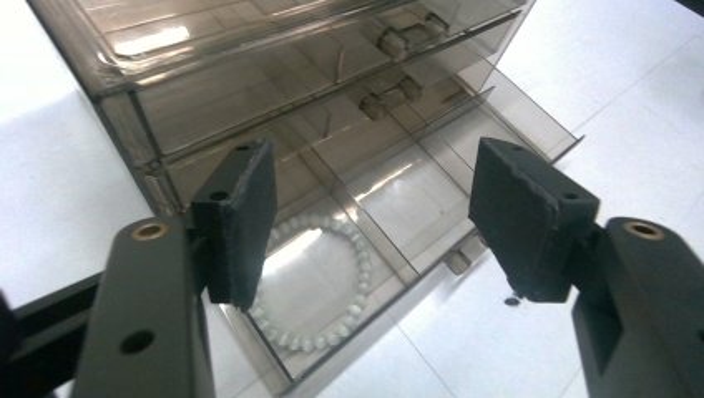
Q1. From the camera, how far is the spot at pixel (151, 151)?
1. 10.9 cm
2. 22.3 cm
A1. 1.

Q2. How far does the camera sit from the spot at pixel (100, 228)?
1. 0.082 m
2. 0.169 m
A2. 2.

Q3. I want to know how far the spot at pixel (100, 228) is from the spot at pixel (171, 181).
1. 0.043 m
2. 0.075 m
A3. 2.

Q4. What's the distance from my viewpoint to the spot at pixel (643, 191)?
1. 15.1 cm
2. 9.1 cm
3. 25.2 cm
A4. 3.

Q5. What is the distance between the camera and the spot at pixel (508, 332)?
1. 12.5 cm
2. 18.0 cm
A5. 2.

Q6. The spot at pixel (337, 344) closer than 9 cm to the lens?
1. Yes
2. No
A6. 2.

